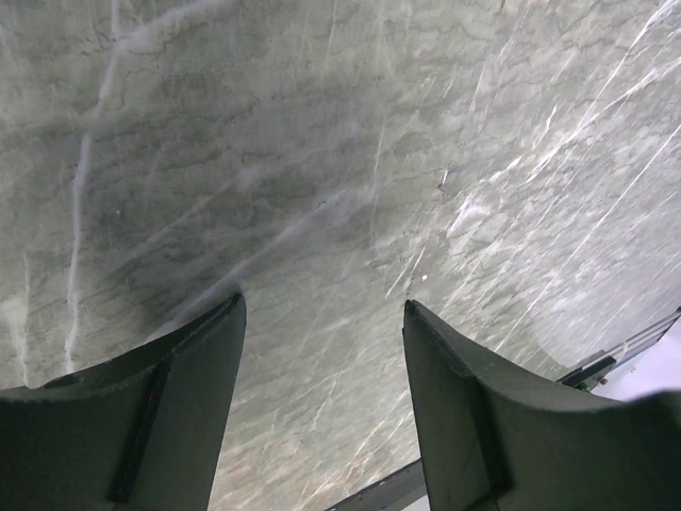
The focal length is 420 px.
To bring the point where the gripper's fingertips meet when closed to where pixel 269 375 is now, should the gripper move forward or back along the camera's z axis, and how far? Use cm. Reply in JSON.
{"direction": "forward", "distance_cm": 3.9}

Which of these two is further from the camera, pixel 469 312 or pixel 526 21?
pixel 469 312

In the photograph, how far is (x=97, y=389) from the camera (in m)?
0.068

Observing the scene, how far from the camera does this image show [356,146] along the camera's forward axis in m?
0.135

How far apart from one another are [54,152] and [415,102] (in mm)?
103

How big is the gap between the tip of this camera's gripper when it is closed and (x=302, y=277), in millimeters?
17

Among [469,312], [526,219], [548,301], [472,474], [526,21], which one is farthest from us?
[548,301]

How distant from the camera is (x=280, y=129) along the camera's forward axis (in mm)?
118

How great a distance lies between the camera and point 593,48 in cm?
16.5

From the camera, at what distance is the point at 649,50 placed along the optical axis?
18.5 cm

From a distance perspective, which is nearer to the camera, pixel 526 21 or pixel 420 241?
pixel 526 21

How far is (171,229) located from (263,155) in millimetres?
34

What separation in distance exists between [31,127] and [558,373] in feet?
1.735

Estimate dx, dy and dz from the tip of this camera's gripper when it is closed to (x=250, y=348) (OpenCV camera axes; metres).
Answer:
(-0.030, 0.019, 0.021)

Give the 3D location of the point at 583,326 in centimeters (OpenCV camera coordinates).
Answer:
(24.2, 6.7, 40.8)

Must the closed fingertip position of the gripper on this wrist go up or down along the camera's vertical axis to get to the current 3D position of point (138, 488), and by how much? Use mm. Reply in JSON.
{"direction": "down", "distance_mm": 24}

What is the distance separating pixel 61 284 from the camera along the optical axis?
11.3cm

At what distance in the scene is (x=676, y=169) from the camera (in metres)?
0.286

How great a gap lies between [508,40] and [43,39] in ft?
0.439

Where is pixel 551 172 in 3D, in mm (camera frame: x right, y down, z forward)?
(106, -42, 206)

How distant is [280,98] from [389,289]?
0.108 metres

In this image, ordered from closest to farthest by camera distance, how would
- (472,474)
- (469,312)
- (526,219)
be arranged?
(472,474) → (526,219) → (469,312)

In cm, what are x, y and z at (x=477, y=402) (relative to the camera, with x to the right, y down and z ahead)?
(2.4, 2.5, 7.1)

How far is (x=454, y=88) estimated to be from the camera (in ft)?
0.465

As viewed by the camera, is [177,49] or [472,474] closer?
[472,474]

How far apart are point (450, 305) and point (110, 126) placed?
191mm

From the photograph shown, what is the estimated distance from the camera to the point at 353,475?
1.090 feet
